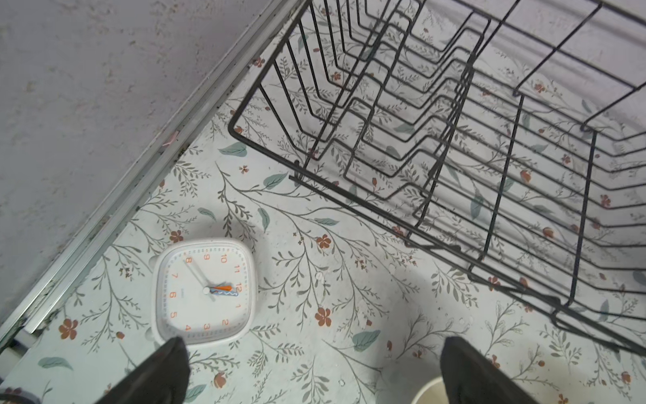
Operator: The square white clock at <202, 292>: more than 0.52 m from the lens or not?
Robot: no
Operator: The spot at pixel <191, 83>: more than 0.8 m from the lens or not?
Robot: no
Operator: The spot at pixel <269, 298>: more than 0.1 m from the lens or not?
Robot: yes
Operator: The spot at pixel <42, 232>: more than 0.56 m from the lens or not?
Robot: no
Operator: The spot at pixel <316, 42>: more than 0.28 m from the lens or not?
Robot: yes
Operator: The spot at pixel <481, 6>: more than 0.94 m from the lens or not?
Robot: no
